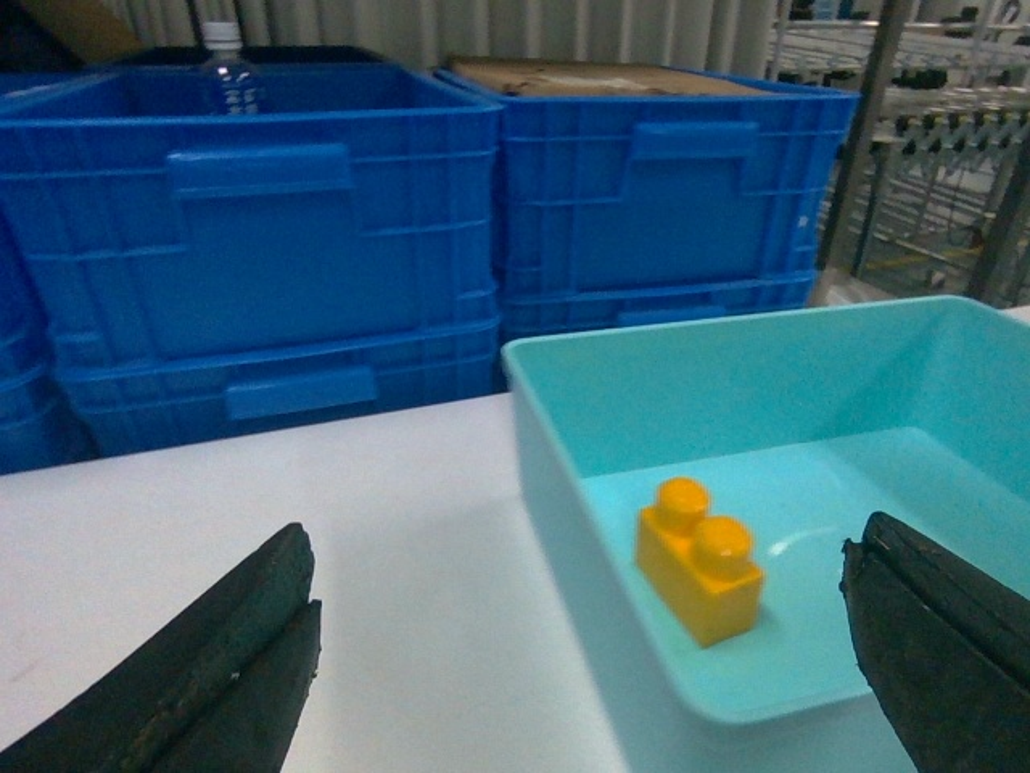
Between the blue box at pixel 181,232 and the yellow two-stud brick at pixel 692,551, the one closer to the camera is the yellow two-stud brick.
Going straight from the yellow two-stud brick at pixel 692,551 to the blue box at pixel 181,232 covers 357 mm.
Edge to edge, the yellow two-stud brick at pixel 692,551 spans 70 mm.
